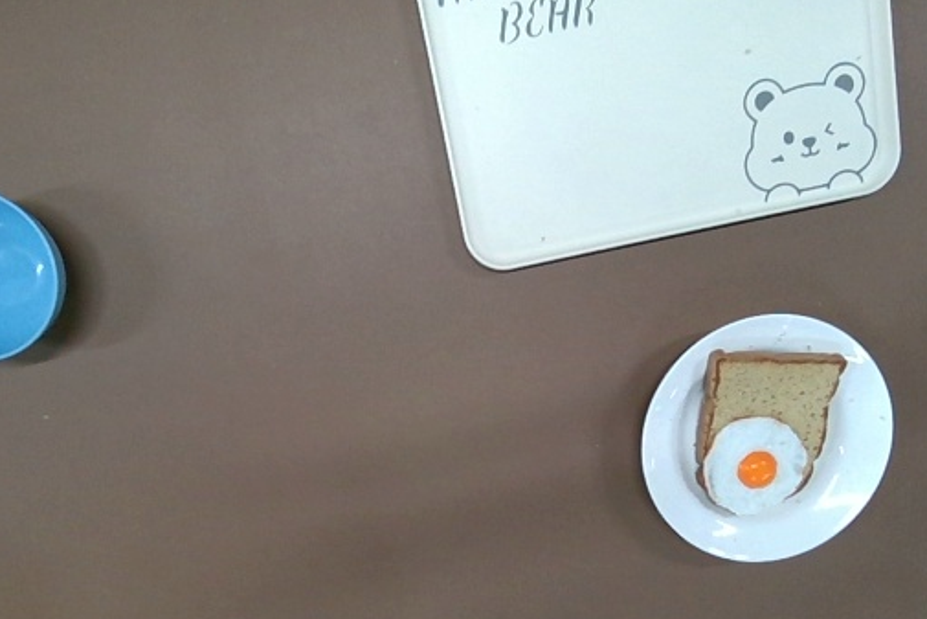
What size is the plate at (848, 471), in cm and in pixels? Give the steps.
Actual size ~ 21.6 cm
Edge pixels: (643, 438), (891, 438)
Size in the image = 891 - 643 = 248 px
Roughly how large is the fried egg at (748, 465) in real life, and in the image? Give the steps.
Actual size ~ 9.1 cm
Edge pixels: (703, 465), (804, 465)
Size in the image = 804 - 703 = 101 px
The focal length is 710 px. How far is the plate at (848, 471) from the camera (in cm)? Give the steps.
Distance = focal length * actual size / size in the image = 710 * 21.6 / 248 = 61.8 cm
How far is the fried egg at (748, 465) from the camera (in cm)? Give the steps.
Distance = focal length * actual size / size in the image = 710 * 9.1 / 101 = 64.0 cm
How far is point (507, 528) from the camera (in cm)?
65.4
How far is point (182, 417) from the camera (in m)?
0.627
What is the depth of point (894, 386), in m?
0.637
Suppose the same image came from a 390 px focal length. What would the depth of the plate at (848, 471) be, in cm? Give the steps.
Distance = focal length * actual size / size in the image = 390 * 21.6 / 248 = 34.0 cm
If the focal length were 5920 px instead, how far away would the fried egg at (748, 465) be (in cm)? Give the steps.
Distance = focal length * actual size / size in the image = 5920 * 9.1 / 101 = 533.4 cm
